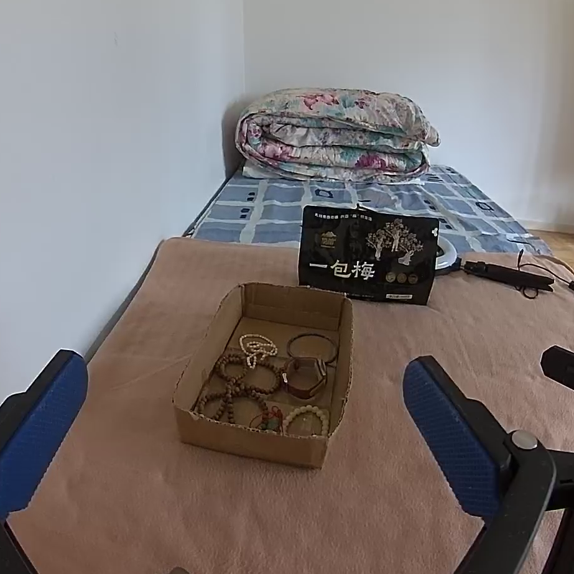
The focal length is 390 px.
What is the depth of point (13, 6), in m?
0.30
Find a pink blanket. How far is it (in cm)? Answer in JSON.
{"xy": [345, 549], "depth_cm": 25.3}
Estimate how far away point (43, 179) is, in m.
0.41
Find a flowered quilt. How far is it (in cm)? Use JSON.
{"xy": [303, 134], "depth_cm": 128.5}
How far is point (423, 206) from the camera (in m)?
1.09
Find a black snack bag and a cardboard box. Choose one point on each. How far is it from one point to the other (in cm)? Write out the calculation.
Black snack bag: pixel (365, 254), depth ≈ 61.0 cm
Cardboard box: pixel (279, 313), depth ≈ 56.3 cm
Difference across the image ≈ 17.1 cm
Depth difference = 61.0 - 56.3 = 4.7 cm
Distance = √(difference across the image² + depth difference²) = √(17.1² + 4.7²) = 17.7 cm
